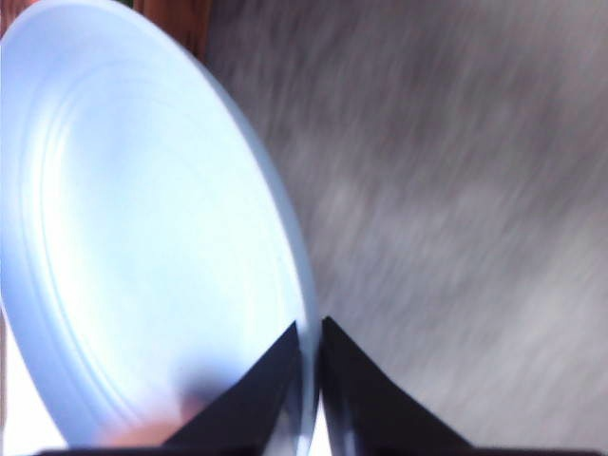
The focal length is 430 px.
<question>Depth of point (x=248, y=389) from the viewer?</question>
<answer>8.2 cm.</answer>
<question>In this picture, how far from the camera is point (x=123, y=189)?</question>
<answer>The depth is 17.1 cm.</answer>
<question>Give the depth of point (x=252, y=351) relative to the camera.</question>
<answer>It's 14.2 cm away.</answer>
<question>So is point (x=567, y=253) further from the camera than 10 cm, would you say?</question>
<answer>yes</answer>
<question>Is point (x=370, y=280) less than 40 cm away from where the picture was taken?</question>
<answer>yes</answer>
